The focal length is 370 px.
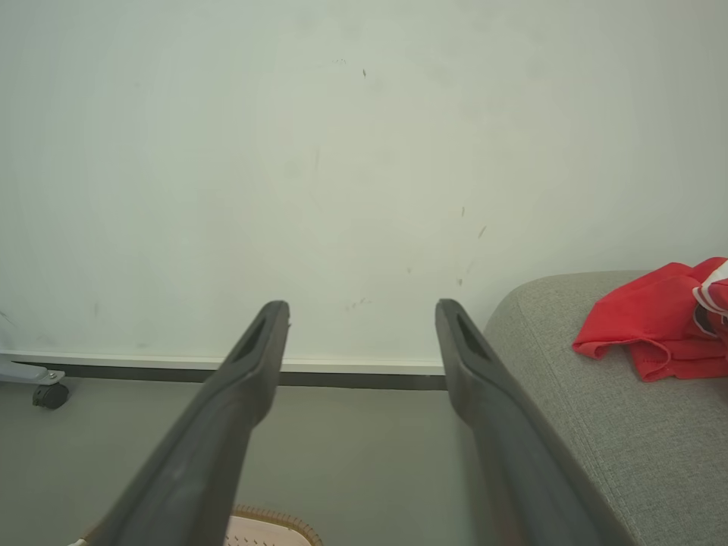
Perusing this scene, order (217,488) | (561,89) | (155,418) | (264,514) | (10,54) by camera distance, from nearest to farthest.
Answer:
(217,488), (264,514), (561,89), (10,54), (155,418)

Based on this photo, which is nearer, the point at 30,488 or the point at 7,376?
the point at 30,488

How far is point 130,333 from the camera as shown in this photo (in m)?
0.78

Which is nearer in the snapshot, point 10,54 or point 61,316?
point 10,54

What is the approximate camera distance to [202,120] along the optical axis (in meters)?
0.59

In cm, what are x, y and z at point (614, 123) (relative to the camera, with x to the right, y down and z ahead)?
(35.4, -21.2, 50.8)

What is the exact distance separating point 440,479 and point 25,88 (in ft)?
3.06

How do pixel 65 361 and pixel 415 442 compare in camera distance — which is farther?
pixel 65 361

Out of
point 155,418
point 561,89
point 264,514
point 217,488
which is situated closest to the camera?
point 217,488

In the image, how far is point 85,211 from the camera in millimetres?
678

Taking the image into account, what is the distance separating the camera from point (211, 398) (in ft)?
0.25

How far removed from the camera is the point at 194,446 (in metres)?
0.07

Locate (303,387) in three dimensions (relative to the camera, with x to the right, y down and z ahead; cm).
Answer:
(-13.0, 24.5, 77.8)

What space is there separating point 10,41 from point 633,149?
96.9cm

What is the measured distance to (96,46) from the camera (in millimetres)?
564

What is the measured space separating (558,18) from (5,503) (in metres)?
1.12

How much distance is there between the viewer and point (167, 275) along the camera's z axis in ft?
2.33

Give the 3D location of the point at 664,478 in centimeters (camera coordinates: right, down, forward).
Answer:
(19.2, 13.0, 20.9)

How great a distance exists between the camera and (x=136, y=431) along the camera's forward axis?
0.70m

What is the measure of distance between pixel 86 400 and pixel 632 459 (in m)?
0.97

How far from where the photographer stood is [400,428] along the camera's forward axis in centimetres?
65.9

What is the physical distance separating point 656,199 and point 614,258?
10.5 centimetres

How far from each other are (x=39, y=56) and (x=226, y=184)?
34.4cm
